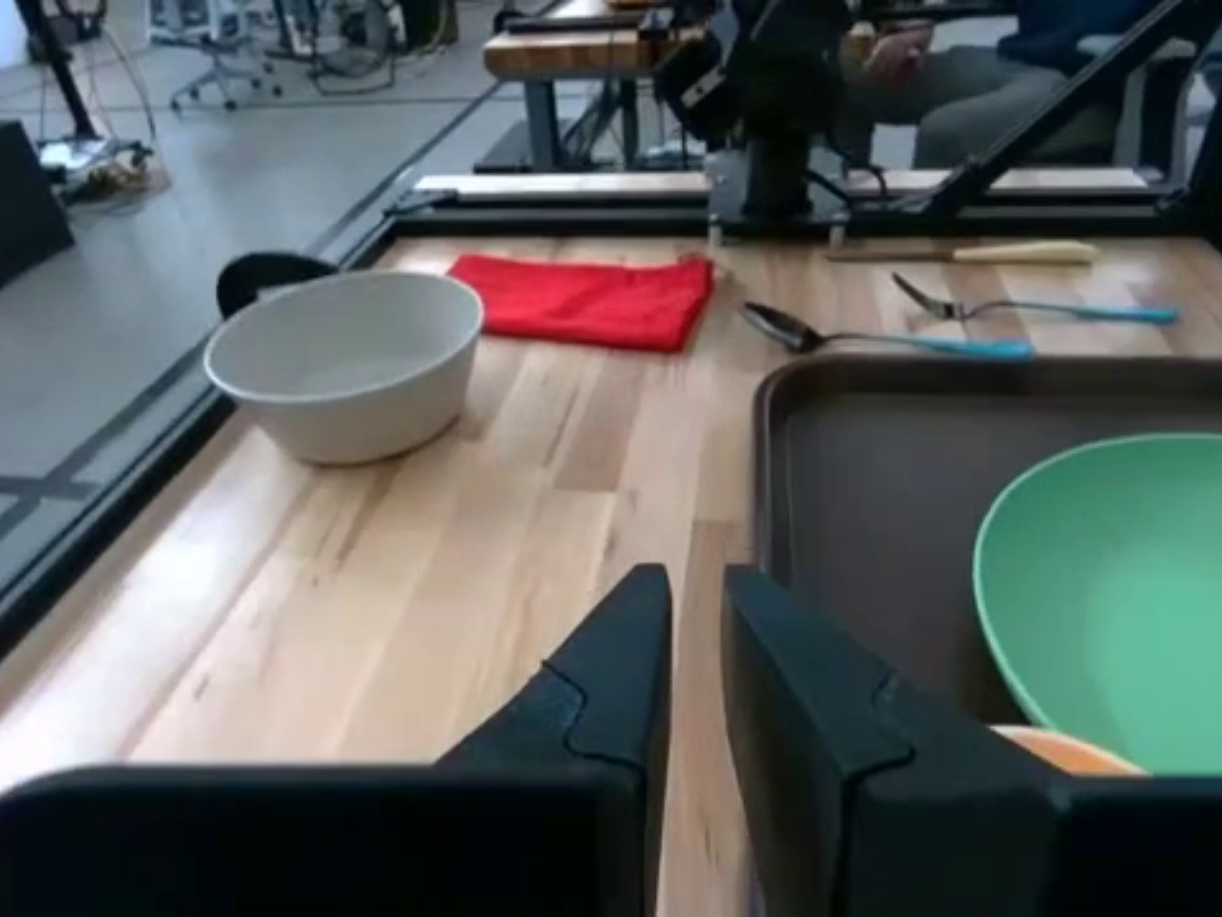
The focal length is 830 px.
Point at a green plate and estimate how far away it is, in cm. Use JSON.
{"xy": [1210, 564], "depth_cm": 38.8}
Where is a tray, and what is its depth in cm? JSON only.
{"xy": [897, 436], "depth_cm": 50.1}
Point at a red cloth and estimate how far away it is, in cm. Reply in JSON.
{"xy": [581, 304], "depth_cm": 65.5}
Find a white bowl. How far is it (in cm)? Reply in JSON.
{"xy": [344, 357], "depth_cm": 58.8}
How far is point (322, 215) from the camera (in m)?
3.644
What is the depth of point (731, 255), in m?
0.738
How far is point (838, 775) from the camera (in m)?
0.066
